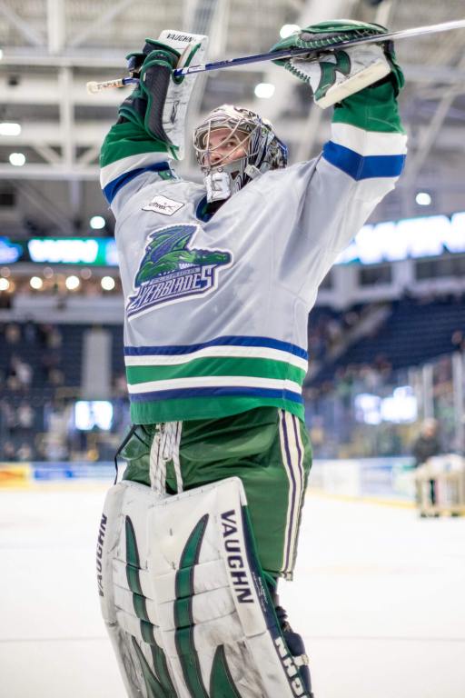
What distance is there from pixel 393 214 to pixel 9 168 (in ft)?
29.5

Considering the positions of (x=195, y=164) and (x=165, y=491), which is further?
(x=195, y=164)

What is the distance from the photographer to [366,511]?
8.94 m

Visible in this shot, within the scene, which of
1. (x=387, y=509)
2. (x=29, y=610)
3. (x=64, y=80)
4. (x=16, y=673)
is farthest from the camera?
(x=64, y=80)

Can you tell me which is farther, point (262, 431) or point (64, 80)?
point (64, 80)

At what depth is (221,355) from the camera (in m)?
1.40

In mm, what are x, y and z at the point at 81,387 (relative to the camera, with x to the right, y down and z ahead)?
(-3304, 843, 18812)

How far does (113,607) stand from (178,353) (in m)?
0.46

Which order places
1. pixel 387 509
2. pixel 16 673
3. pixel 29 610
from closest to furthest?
pixel 16 673, pixel 29 610, pixel 387 509

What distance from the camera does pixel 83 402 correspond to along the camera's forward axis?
47.9ft

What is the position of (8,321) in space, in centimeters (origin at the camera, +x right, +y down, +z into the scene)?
(-507, -63, 1950)

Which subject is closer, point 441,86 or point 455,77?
point 455,77

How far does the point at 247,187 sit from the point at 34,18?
11512 millimetres

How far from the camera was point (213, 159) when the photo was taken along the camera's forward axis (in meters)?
1.58

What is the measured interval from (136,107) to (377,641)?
5.63 ft

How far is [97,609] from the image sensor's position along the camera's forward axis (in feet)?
10.3

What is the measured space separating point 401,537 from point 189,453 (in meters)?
4.90

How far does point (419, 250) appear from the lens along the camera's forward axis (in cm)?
1371

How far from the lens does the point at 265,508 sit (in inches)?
53.6

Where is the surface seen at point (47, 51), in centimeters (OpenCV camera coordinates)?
(-226, -363, 1052)

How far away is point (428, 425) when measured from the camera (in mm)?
9688

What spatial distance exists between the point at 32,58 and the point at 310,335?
1020 centimetres

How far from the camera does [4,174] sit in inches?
549
